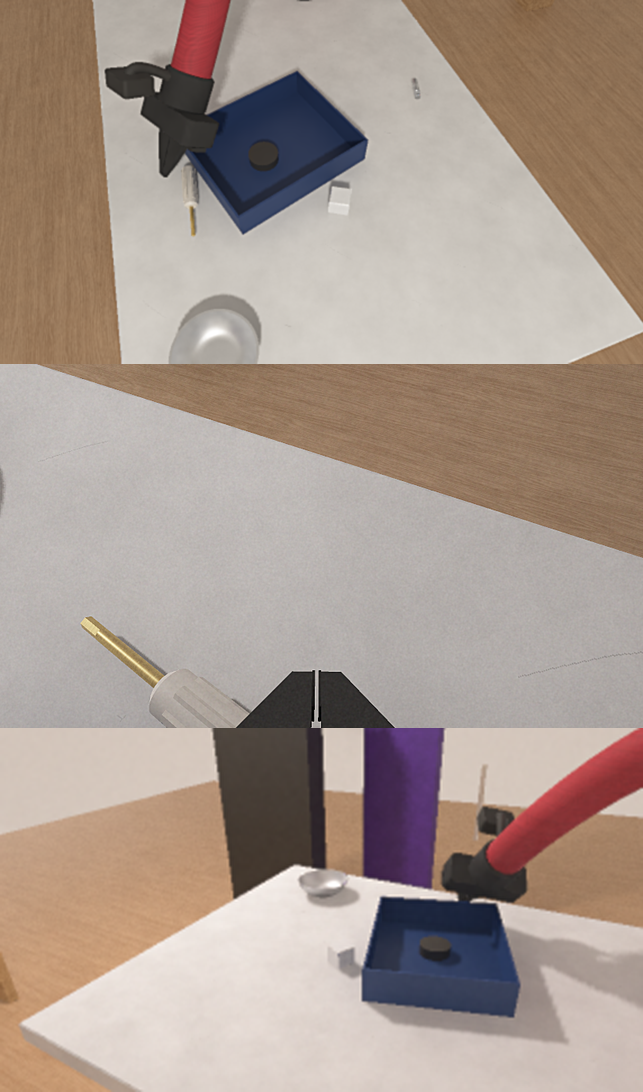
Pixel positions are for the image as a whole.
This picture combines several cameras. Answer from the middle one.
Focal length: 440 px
[request] Relative to the camera, is the screwdriver near (x=175, y=692) nearer than pixel (x=520, y=486)?
[reply] yes
[request] What's the depth of pixel (x=533, y=525) in this frame?
[reply] 16.6 cm
[request] Range to pixel (x=393, y=526)?
[reply] 17.8 cm
[request] What's the camera depth reading for pixel (x=528, y=641)?
[reply] 15.0 cm
[request] Estimate the distance between the camera and pixel (x=579, y=517).
[reply] 95.7 cm
[request] From this vantage point, how far off is pixel (x=511, y=629)?
[reply] 15.3 cm
